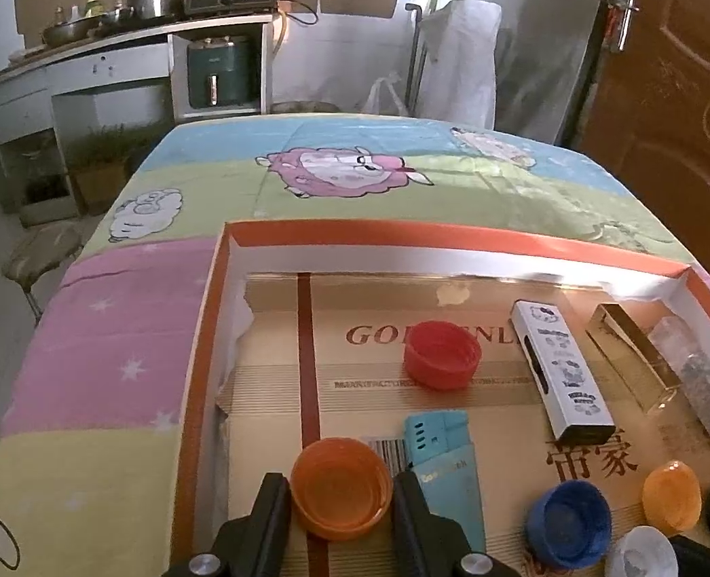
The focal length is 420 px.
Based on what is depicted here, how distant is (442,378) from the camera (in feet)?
0.494

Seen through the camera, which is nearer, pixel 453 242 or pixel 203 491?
pixel 203 491

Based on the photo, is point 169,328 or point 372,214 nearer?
point 169,328

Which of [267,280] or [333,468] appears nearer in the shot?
[333,468]

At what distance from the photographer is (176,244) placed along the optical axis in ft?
0.747

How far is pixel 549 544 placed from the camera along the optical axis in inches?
3.90

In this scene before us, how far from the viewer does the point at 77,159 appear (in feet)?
4.623

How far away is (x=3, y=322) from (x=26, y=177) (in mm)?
758

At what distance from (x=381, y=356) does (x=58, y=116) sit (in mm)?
1735

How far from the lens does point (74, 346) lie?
0.161 meters

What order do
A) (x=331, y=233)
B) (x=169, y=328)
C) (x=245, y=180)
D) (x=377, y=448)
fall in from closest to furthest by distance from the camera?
1. (x=377, y=448)
2. (x=169, y=328)
3. (x=331, y=233)
4. (x=245, y=180)

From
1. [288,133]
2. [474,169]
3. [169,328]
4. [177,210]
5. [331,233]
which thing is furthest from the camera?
[288,133]

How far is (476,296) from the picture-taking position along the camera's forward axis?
0.207m

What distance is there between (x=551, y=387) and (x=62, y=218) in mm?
1938

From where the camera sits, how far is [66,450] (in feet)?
0.395

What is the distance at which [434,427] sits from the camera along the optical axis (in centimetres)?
12.9

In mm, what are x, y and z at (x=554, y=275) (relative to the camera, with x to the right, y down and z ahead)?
(114, -12, 222)

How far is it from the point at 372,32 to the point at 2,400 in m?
1.947

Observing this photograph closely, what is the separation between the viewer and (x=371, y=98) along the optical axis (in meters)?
1.125

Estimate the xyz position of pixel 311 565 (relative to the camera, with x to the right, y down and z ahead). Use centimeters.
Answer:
(-1.3, 7.9, 10.1)

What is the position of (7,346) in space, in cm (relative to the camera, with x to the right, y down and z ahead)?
(-106.2, 11.0, 94.5)

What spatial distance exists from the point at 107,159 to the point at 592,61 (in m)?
1.720

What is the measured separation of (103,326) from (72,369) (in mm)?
28
